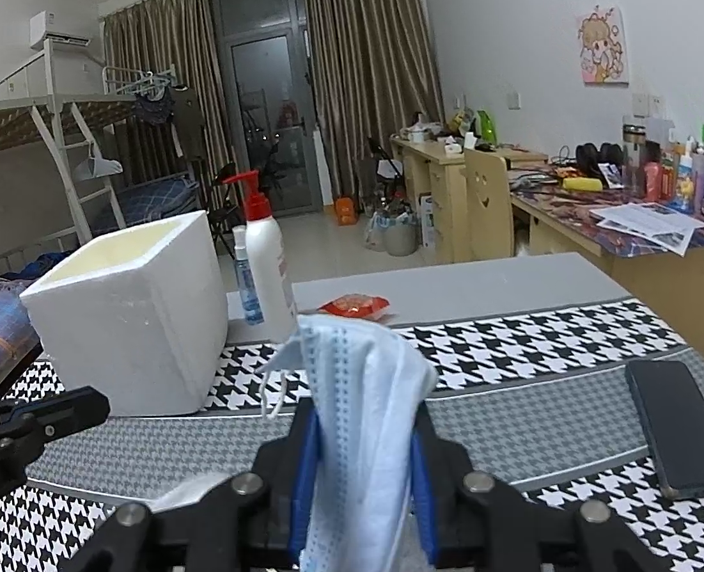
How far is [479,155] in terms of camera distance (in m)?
1.14

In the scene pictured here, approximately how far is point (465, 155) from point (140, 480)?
132.3 centimetres

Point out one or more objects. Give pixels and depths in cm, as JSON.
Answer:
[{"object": "dark phone", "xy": [680, 429], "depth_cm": 22.1}, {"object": "light blue face mask", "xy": [360, 448], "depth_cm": 10.4}]

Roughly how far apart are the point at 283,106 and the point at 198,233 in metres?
3.74

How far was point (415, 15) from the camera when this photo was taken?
313.9 centimetres

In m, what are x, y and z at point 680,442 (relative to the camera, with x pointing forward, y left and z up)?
(0.209, -0.259, -0.119)

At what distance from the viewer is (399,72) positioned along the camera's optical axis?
340.1 centimetres

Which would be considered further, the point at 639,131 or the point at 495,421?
the point at 639,131

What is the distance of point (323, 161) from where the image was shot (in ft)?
12.53

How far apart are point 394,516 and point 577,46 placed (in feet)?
5.92

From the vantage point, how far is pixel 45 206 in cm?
238.8

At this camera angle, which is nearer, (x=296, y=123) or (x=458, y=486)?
(x=458, y=486)

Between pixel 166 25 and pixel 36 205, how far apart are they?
2.21m

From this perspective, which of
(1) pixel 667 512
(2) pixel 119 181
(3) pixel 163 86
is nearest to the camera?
(1) pixel 667 512

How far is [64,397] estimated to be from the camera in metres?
0.15

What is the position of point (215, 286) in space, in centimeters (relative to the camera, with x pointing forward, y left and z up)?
(44.9, 16.3, 0.0)

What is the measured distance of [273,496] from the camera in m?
0.07

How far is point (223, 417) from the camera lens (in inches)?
13.74
